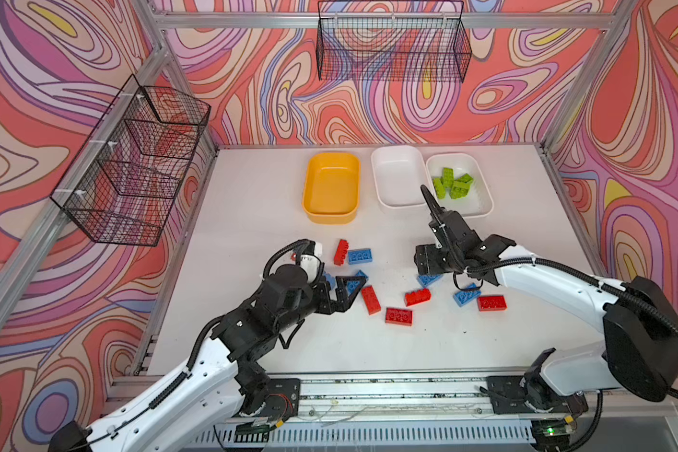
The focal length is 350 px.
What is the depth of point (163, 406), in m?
0.461
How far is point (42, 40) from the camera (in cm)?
62.1
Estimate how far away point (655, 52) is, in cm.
82.2
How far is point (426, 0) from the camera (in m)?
0.932
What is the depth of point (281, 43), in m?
1.007
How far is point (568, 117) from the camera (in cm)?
117.4
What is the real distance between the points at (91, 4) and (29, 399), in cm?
74.4
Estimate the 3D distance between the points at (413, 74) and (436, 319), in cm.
71.5
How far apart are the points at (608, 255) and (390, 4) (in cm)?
91.3
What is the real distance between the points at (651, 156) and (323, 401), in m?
0.927
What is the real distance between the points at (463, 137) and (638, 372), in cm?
92.0
